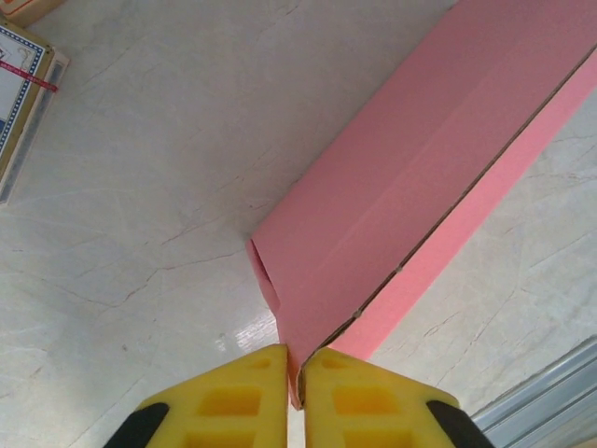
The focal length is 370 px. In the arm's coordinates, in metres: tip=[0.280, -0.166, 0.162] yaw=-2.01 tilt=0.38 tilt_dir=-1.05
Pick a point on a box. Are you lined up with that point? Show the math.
Box: pixel (25, 53)
Going straight down, the gripper lands at: (244, 250)
Offset right in the picture ~ -0.103 m
Offset up in the picture ~ 0.105 m
Picture right, in the arm's axes = (cos(yaw), sin(yaw)) = (cos(-2.01), sin(-2.01)) = (-0.425, -0.905)
Picture up, in the arm's axes = (-sin(yaw), cos(yaw)) = (0.905, -0.425)
Move = offset right * picture right + offset up * picture up = -0.103 * (-0.425, -0.905) + 0.105 * (0.905, -0.425) = (0.139, 0.049) m
Target = tip + move = (0.280, -0.166) + (0.139, 0.049) = (0.419, -0.117) m
Length of the move = sqrt(0.139**2 + 0.049**2) = 0.147 m
Lined up (within 0.02 m)? 0.147 >= 0.02, so no
